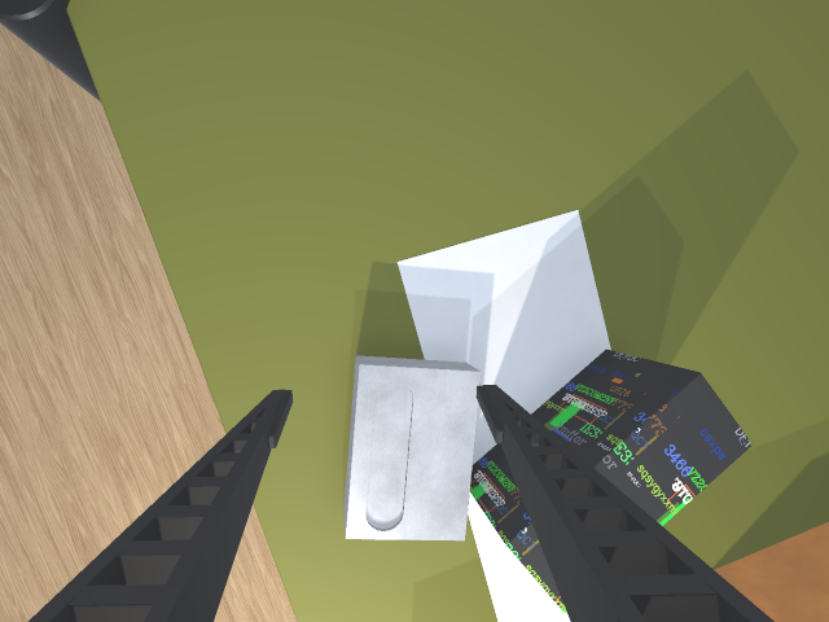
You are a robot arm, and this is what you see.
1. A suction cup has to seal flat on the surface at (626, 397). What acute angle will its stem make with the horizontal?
approximately 0 degrees
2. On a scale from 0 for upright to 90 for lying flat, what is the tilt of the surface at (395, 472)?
approximately 90 degrees
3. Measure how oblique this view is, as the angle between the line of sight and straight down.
approximately 12 degrees
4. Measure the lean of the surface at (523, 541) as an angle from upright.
approximately 89 degrees
